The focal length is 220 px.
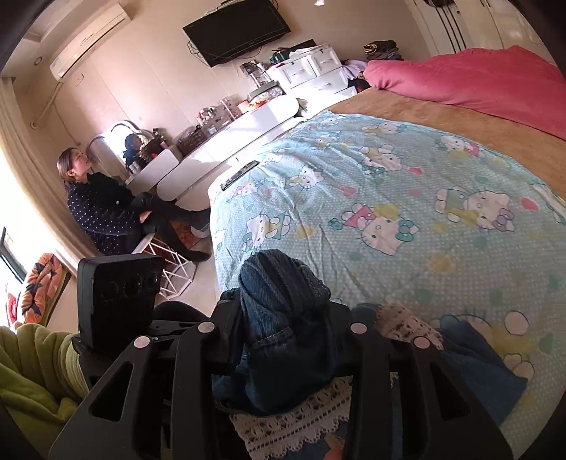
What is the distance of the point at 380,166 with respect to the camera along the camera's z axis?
1.226ft

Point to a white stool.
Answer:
(169, 262)

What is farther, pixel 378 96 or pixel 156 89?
pixel 156 89

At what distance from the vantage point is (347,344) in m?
0.07

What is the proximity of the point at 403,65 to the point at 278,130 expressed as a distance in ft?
3.43

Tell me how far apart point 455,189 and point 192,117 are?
1819 millimetres

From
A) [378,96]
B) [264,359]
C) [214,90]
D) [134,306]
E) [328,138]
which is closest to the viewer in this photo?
[264,359]

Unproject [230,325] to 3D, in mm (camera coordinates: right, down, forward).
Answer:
(-20, 38, 81)

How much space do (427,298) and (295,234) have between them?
232 millimetres

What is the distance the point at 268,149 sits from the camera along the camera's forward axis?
0.77m

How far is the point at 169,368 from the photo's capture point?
6.2cm

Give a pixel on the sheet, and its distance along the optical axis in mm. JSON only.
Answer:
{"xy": [389, 194], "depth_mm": 315}

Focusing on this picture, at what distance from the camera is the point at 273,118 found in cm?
138.9

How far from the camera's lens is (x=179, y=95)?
136.3 cm

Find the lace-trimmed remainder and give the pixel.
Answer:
[407,318]

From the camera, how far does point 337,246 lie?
11.91 inches

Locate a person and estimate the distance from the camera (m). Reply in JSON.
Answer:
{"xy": [102, 212], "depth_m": 0.834}

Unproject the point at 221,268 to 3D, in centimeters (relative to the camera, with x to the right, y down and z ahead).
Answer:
(-11.7, 7.1, 41.7)

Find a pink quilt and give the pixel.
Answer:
(477, 81)

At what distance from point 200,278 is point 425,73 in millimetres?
1544

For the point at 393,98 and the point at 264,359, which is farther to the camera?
the point at 393,98

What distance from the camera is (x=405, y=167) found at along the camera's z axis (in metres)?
0.34
